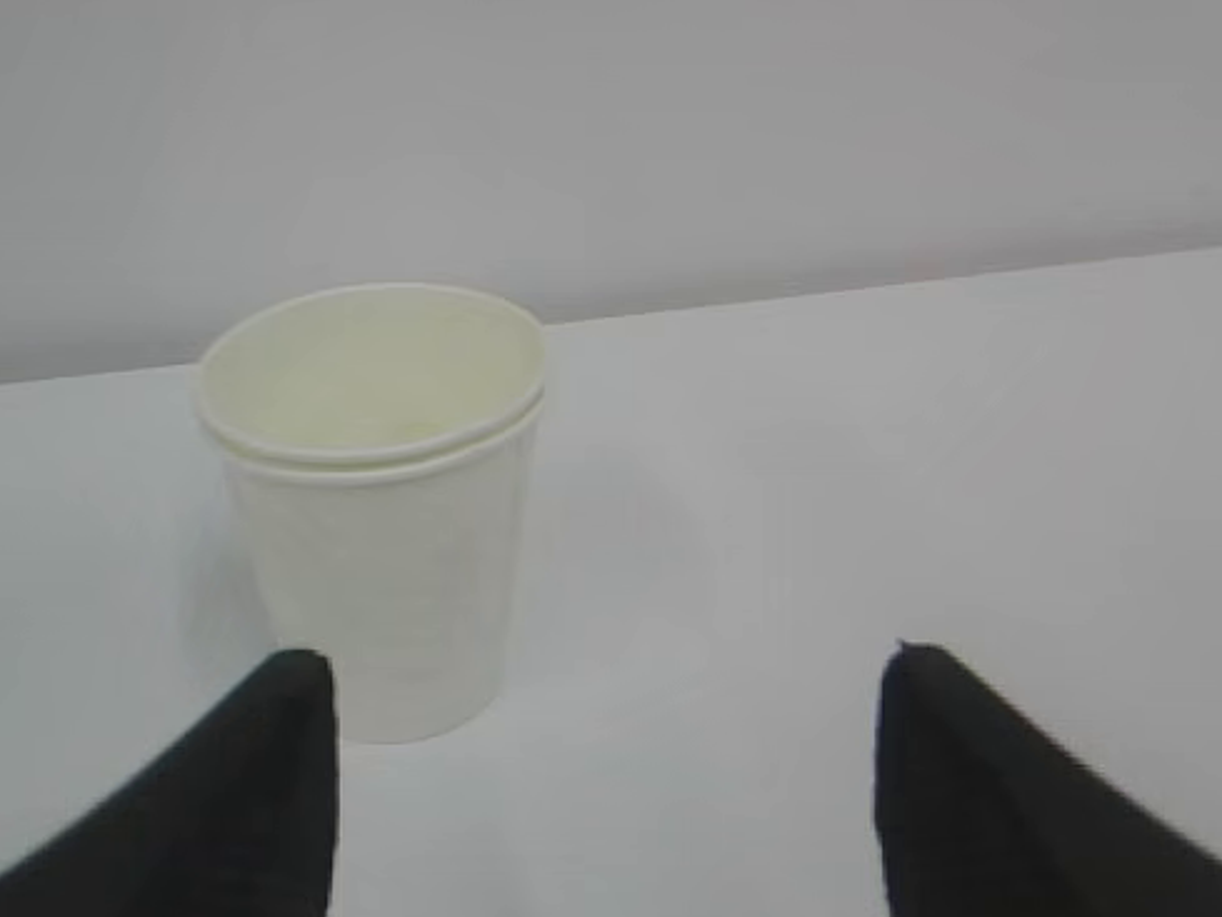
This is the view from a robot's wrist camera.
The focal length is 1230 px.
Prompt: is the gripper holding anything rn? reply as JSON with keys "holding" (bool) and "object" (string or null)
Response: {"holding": false, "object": null}

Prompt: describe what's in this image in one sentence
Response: Two nested off-white paper cups stand upright on a plain white surface, with the two dark fingers of an open gripper at the bottom of the frame.

Prompt: I'm curious how wide the upright paper cup at column 376, row 515 is.
Response: 60 mm

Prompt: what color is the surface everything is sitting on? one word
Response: White

